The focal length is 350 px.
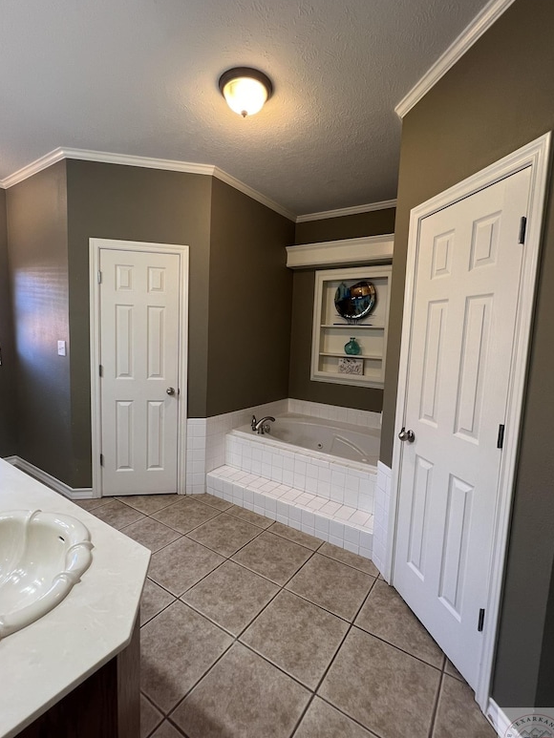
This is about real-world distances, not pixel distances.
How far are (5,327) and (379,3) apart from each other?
3.49 meters

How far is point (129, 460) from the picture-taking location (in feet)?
9.29

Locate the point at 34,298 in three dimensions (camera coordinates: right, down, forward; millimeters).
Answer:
(-2011, -587, 2869)

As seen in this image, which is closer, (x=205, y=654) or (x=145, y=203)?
(x=205, y=654)

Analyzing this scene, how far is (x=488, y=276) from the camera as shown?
139 centimetres

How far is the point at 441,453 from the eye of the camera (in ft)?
5.30

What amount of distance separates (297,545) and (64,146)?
10.4ft

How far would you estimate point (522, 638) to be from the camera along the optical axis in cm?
124

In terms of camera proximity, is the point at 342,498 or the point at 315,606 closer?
the point at 315,606

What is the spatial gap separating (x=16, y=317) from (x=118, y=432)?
4.82 ft

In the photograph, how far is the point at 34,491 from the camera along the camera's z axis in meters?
1.13

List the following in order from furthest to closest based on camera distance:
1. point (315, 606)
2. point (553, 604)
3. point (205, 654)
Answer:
1. point (315, 606)
2. point (205, 654)
3. point (553, 604)

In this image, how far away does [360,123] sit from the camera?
2.11 metres

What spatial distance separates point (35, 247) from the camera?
9.23ft

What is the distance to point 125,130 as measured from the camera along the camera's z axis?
221cm

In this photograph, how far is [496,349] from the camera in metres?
1.35

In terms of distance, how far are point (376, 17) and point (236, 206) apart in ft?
5.63

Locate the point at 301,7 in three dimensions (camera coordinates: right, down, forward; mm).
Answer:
(94, -1422, 1384)

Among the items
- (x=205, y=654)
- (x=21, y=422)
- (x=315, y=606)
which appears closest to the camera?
(x=205, y=654)

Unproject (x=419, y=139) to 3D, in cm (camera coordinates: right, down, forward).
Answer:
(72, -116, 181)

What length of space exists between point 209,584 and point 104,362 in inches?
68.7

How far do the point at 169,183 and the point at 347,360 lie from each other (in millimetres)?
2283

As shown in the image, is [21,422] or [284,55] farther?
[21,422]
